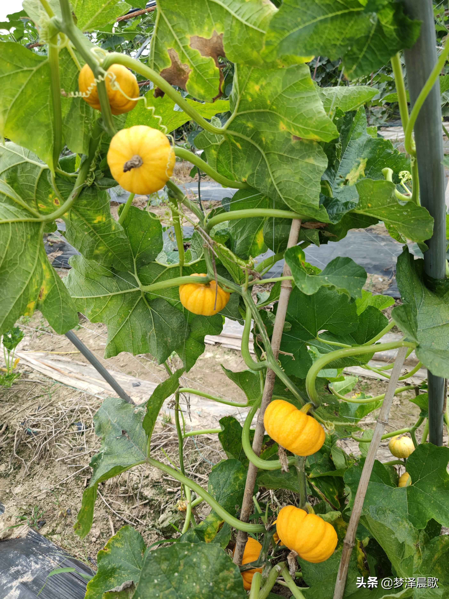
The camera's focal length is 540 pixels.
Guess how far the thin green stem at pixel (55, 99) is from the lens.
~65.5 centimetres
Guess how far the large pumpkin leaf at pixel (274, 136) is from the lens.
~69.9 centimetres
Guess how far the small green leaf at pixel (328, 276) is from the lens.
~66.6 centimetres
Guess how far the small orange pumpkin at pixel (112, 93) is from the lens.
~61.4 centimetres
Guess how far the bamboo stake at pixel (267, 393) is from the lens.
~80.2 centimetres
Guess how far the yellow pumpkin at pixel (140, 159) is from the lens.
~58.4 centimetres
